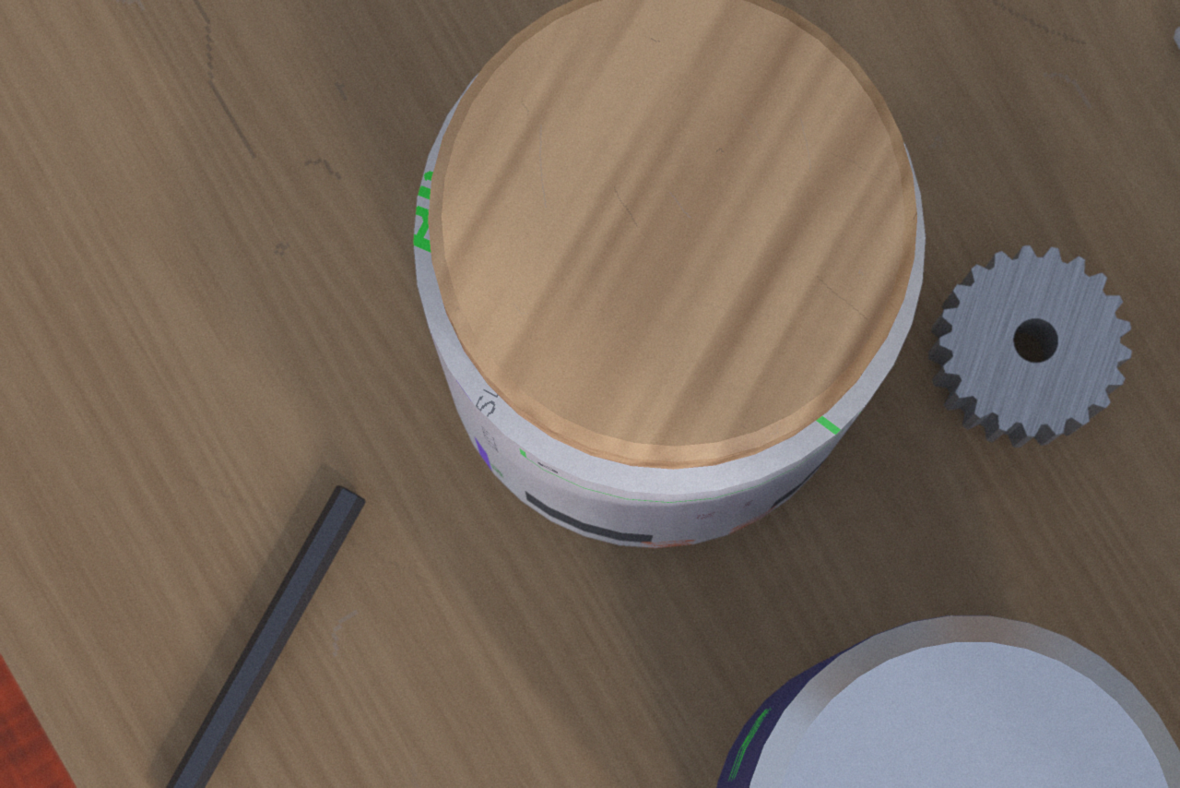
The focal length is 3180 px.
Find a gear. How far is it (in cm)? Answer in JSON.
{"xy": [1060, 330], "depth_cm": 56.7}
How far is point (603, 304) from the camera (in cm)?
45.1
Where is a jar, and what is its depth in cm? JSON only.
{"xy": [666, 261], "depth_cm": 45.2}
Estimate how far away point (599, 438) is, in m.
0.450
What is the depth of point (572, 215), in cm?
45.3
